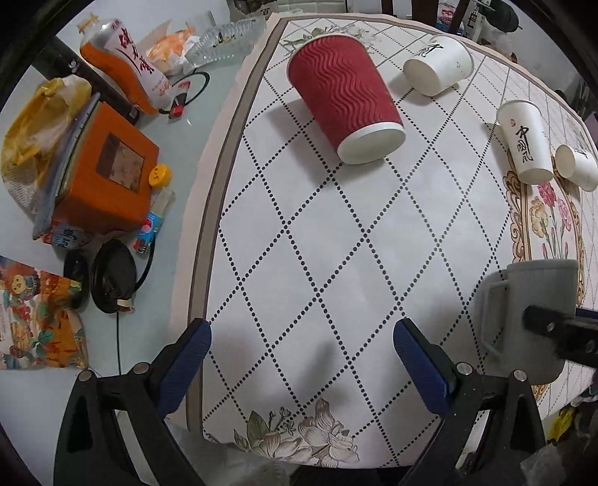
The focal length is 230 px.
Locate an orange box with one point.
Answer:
(108,172)

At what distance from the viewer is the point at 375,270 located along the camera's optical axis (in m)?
0.19

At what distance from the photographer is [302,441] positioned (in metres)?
0.17

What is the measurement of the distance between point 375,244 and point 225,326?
15.2cm

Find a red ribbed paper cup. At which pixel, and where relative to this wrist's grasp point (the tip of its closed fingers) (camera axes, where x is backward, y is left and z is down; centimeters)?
(344, 97), offset (-1.5, -3.4, -15.5)

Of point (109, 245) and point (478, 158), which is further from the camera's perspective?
point (109, 245)

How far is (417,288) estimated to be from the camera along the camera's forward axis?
0.18 meters

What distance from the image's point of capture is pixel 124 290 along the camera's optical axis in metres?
0.21

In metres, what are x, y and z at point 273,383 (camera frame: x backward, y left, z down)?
(-0.181, 0.025, 0.116)

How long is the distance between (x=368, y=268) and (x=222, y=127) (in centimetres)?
22.7

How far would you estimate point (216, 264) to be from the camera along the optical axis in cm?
20.6

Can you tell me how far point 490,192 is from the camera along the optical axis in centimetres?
17.9

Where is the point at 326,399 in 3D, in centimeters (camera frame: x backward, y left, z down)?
(-17.3, -2.3, 12.9)

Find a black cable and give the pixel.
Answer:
(111,280)

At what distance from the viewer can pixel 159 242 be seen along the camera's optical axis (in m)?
0.23

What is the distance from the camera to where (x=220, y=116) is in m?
0.24

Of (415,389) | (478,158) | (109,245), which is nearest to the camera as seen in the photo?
(415,389)

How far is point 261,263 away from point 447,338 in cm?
18.4

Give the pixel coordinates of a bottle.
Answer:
(126,63)

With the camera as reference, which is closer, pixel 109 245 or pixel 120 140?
pixel 120 140

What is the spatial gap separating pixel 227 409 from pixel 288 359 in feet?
0.29
